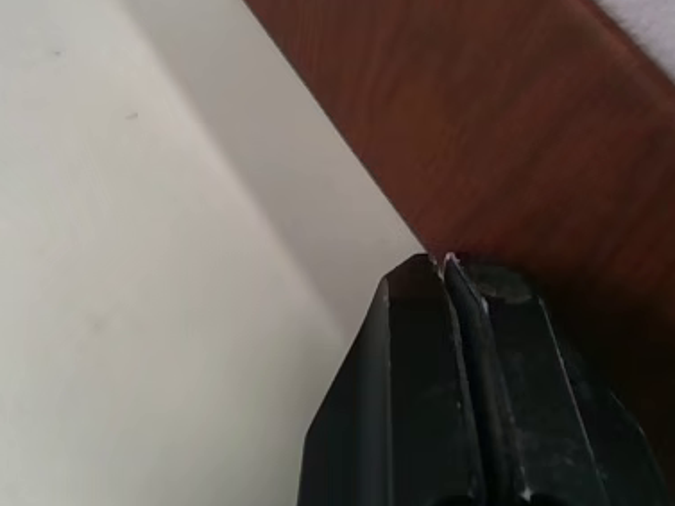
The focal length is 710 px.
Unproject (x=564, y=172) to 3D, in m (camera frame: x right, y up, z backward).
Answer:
(0.024, 0.009, -0.073)

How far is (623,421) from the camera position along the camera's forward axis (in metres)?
0.065

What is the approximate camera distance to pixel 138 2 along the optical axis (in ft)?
0.381

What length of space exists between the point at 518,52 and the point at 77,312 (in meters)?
0.063

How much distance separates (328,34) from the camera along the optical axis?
3.92 inches

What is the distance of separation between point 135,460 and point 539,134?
5.9cm

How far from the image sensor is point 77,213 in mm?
98

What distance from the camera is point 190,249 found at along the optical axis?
0.099 m

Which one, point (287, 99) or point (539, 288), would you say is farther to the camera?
point (287, 99)

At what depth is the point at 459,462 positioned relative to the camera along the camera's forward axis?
0.186 ft

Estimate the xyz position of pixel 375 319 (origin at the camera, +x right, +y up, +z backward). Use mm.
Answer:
(4, -7, -74)

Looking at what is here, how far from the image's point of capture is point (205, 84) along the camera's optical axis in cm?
11.2

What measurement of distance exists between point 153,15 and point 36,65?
0.067ft

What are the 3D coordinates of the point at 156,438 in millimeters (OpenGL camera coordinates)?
(-21, -22, -86)

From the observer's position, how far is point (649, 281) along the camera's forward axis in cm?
7.0

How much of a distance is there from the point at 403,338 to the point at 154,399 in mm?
35

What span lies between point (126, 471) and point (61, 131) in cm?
4.9

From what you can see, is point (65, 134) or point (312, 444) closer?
point (312, 444)

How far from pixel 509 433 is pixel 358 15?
58 millimetres

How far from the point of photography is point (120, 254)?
9.7cm
